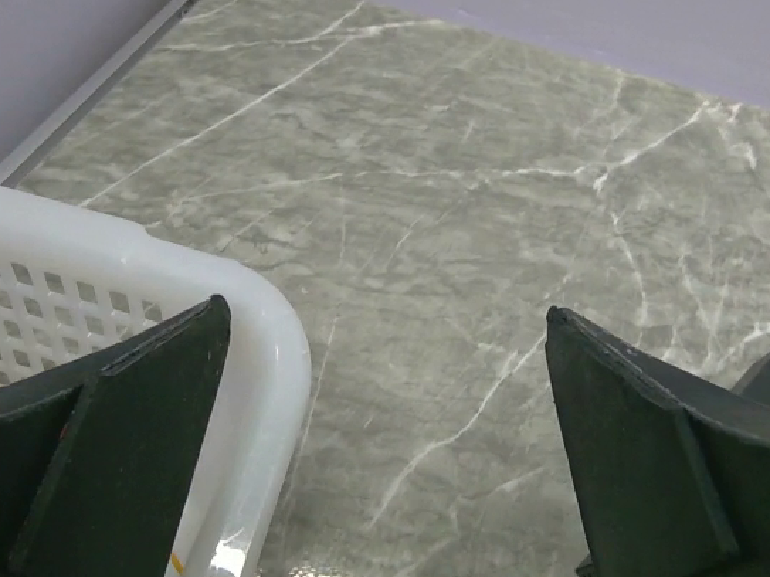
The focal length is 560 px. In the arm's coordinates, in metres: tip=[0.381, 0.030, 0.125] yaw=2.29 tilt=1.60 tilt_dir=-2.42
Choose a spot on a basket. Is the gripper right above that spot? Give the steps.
Basket: at (275, 346)
Going straight down, the gripper lands at: (349, 466)
Gap right in the image ≈ -0.028 m
Gap up in the image ≈ -0.009 m, ignoring height (the point only appears above the landing spot because of the viewpoint)
Image right, in the arm's axes = (cos(yaw), sin(yaw)) = (cos(2.29), sin(2.29)) = (-0.659, 0.752)
Image up, in the arm's axes = (-sin(yaw), cos(yaw)) = (-0.752, -0.659)
Move = gap right · image right + gap up · image up = -0.028 · (-0.659, 0.752) + (-0.009) · (-0.752, -0.659) = (0.025, -0.015) m
Goal = tip + move = (0.381, 0.030) + (0.025, -0.015) = (0.406, 0.015) m
Length of the move = √(0.025² + (-0.015)²) = 0.029 m
Lined up (within 0.02 m)? 0.029 ≥ 0.02, so no
